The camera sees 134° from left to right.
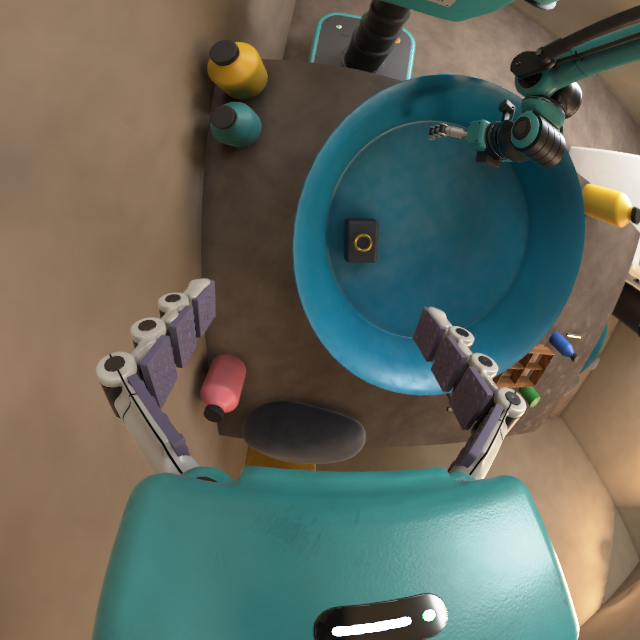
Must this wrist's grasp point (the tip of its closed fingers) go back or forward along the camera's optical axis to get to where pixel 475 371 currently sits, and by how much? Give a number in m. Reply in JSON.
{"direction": "back", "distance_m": 0.049}

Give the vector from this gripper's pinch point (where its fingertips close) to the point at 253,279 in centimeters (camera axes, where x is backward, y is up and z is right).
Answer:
(-51.9, 9.6, -16.7)

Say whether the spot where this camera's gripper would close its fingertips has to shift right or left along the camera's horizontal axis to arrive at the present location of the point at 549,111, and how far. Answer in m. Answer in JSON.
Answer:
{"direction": "right", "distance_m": 0.304}

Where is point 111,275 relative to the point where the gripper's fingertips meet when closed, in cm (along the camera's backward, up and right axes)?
(-13.2, 5.3, -27.1)

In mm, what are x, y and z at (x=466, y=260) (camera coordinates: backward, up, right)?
(-649, 159, 391)

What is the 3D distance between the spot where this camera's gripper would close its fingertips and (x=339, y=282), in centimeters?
53.3

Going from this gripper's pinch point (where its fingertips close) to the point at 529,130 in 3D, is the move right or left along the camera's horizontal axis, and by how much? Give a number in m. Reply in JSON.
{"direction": "right", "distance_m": 0.267}

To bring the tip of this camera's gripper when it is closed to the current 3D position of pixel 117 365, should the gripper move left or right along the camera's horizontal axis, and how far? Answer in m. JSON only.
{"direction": "left", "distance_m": 0.064}

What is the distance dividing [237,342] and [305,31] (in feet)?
5.27

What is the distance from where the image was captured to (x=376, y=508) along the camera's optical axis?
0.122 feet

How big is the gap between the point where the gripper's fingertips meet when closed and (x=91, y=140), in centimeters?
30.9

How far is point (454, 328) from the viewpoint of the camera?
0.13m

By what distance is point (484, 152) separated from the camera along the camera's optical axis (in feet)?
1.13

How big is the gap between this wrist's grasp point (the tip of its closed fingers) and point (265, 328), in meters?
0.61

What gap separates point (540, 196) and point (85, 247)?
916mm

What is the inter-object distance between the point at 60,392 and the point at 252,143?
574 mm

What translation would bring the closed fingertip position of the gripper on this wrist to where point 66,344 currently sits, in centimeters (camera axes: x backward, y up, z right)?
(-5.5, -3.2, -27.3)

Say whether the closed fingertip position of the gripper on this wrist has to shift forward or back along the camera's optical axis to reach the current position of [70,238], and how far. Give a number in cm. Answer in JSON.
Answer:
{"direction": "forward", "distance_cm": 4.2}

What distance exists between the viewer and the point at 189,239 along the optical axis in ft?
1.76

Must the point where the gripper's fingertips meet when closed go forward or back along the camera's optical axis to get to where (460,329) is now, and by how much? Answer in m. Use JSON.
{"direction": "back", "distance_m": 0.021}
